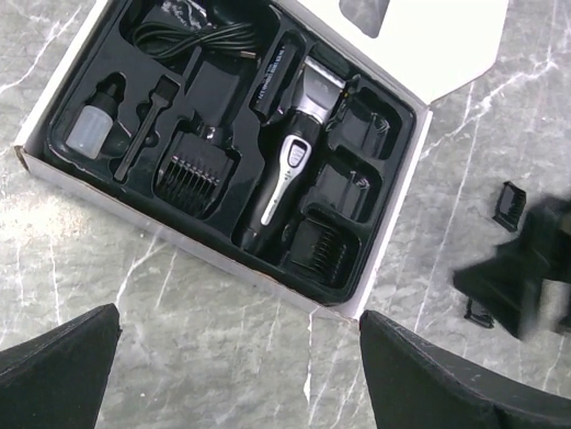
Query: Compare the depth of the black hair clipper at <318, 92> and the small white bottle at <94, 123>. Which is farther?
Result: black hair clipper
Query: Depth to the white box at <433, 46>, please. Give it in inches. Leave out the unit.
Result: 15.3
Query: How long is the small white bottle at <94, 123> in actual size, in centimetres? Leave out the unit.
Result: 5.5
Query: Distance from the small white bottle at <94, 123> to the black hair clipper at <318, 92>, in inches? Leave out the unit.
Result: 7.2
